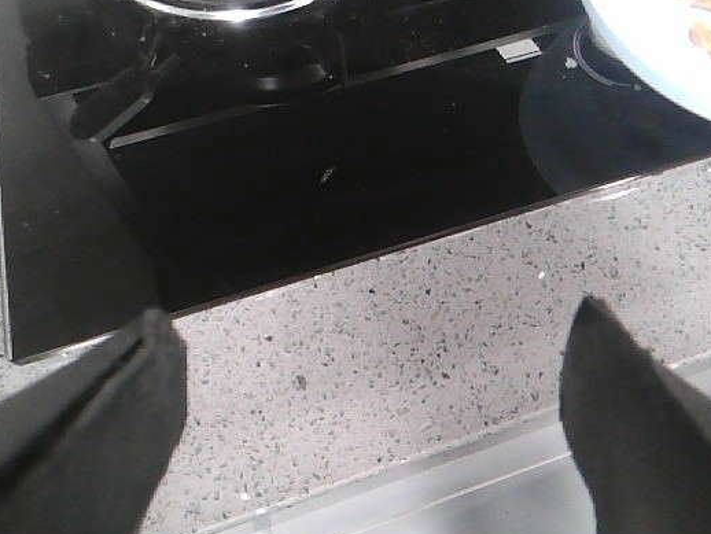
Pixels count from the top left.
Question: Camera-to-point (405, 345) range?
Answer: 28.4 cm

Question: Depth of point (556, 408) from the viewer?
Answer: 27.0 cm

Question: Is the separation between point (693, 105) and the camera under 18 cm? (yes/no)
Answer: No

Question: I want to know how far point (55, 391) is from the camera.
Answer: 8.3 cm

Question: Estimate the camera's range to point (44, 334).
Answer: 29.0 cm

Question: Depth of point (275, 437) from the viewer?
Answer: 27.0 cm

